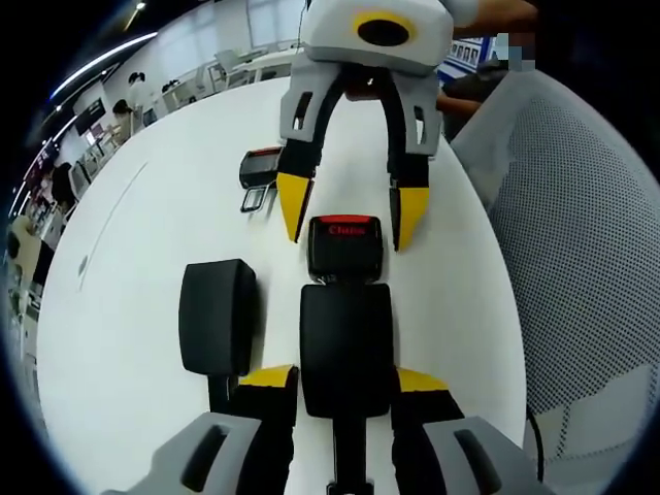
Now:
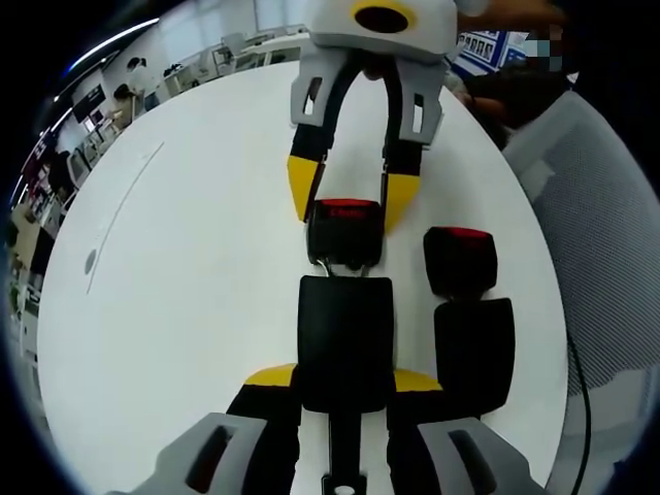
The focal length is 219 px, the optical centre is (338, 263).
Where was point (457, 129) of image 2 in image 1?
hidden
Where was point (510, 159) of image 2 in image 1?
[459, 151]
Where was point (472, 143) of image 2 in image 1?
hidden
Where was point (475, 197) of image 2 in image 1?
hidden
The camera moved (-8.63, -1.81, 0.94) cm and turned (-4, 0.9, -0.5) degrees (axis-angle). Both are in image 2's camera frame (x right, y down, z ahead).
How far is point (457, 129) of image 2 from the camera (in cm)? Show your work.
Match in image 1: hidden, so can't triangulate
Depth ≈ 24.7 cm
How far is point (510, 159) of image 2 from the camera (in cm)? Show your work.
Match in image 1: (459, 151)
Lens distortion: too large to triangulate
Depth ≈ 22.9 cm
